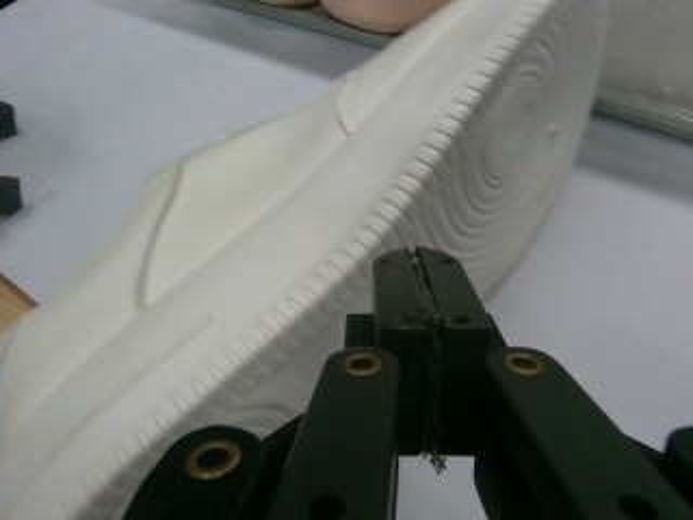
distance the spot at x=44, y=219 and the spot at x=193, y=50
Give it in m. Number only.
0.17
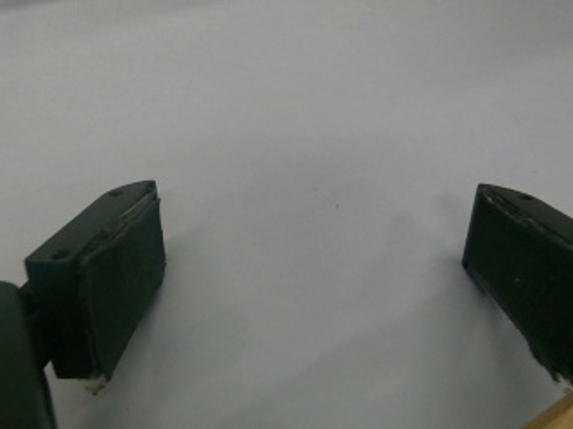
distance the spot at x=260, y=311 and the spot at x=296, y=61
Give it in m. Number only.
0.10
